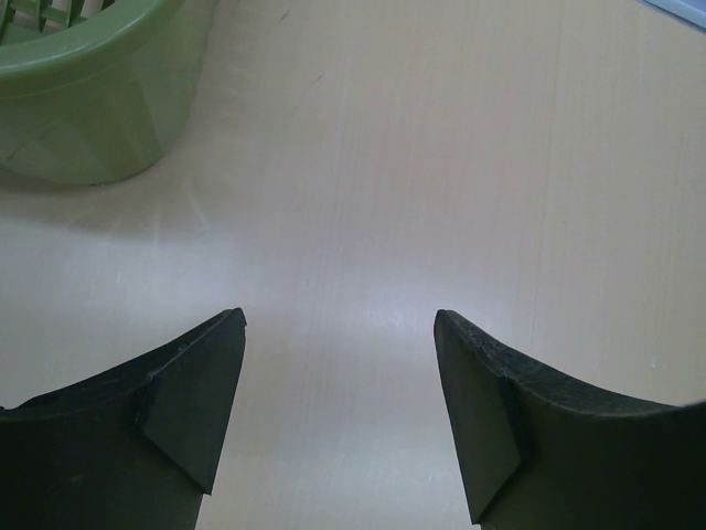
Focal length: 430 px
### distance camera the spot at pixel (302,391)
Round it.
30 cm.

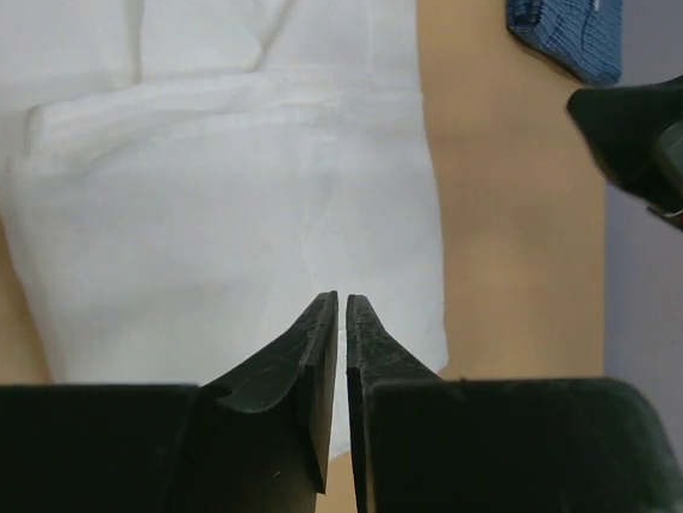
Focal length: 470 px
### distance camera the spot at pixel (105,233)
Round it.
20 cm.

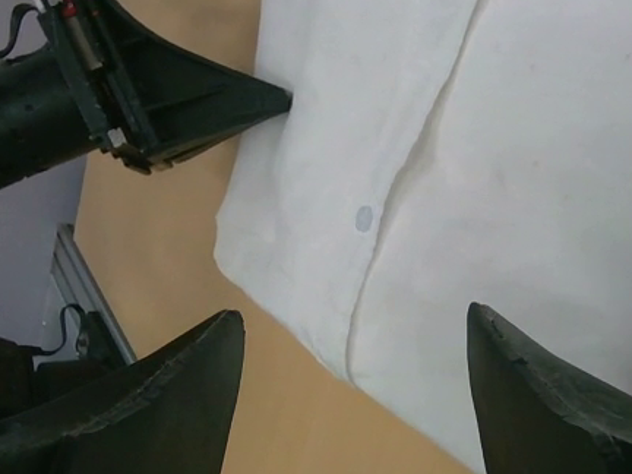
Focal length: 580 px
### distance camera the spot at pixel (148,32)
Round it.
32 cm.

